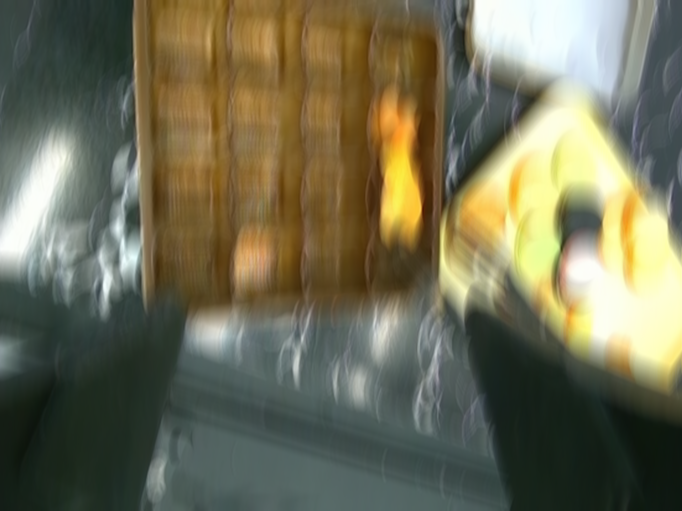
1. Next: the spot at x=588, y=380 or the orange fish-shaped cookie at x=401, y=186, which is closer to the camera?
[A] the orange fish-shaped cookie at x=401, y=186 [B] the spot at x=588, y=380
B
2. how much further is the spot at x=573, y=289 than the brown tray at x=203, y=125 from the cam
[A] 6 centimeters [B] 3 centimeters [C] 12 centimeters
C
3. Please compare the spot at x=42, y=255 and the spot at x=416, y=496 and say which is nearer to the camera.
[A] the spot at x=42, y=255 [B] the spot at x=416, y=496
A
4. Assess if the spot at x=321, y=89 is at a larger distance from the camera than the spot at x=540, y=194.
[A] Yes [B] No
B
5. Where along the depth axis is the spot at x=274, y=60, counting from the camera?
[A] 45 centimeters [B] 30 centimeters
B
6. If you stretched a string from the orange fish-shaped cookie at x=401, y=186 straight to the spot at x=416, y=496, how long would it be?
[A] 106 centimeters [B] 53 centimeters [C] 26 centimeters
C
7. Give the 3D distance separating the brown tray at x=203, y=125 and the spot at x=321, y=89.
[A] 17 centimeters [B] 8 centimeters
B
